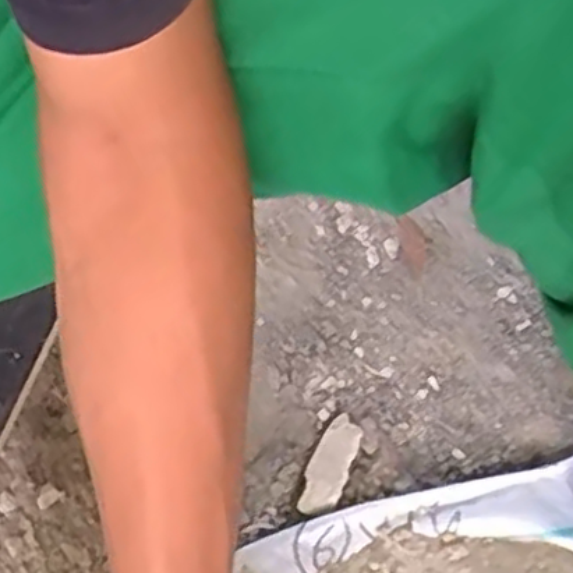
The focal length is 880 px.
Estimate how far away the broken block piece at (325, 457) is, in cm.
61.2
